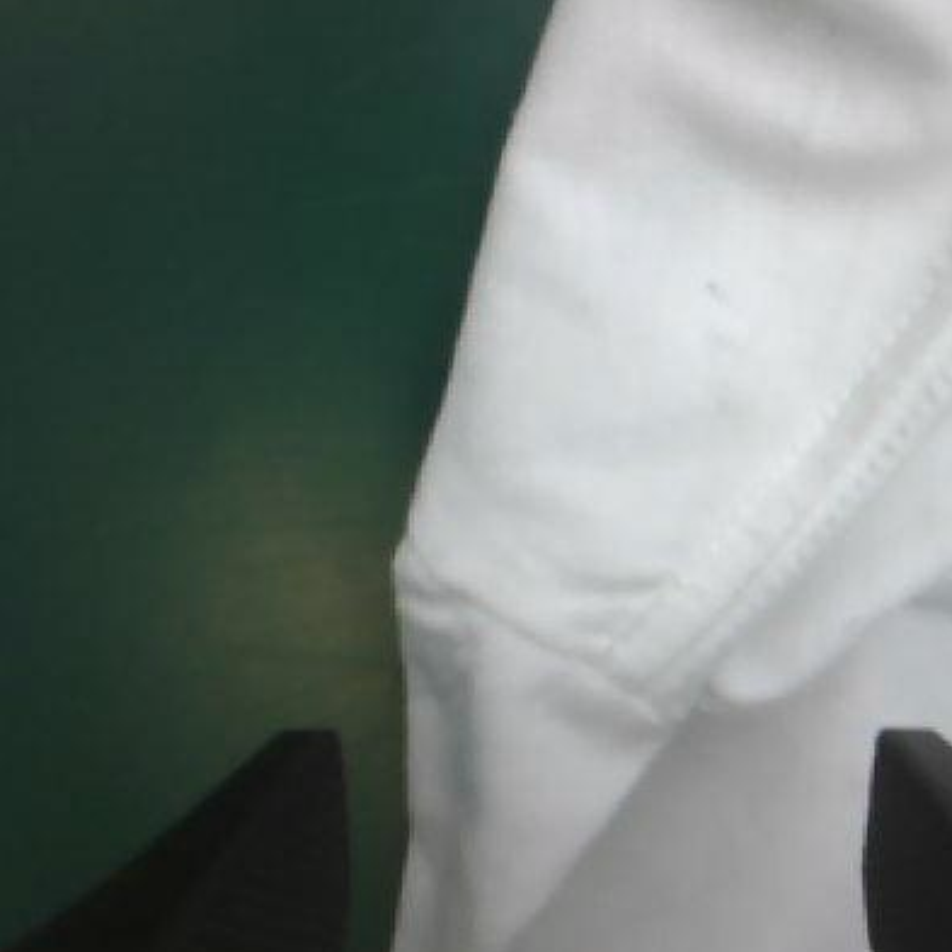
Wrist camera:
The up/down offset of the white cloth located at (921,371) from the tool axis, in the gripper's own frame, is 3.9 centimetres up.
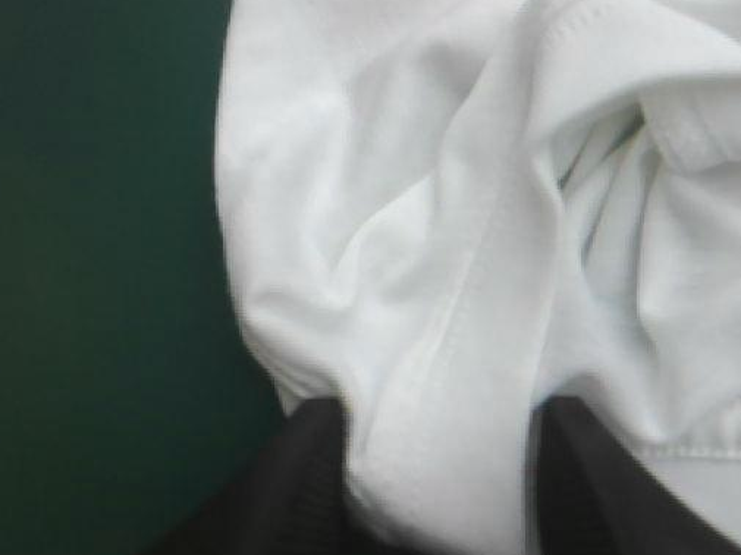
The up/down offset of the white cloth located at (526,171) from the tool axis, in the gripper's own frame, is 4.5 centimetres up.
